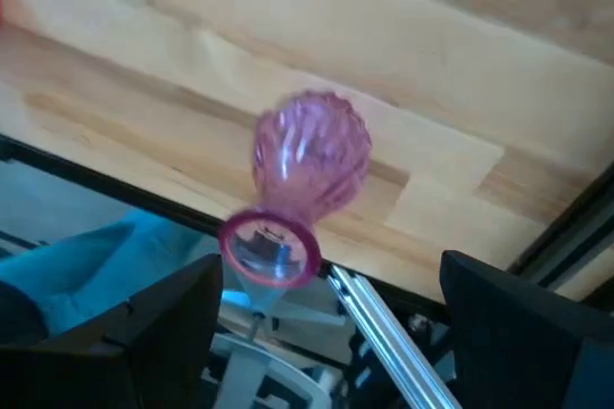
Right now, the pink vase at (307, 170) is 5.5 centimetres from the gripper tips.
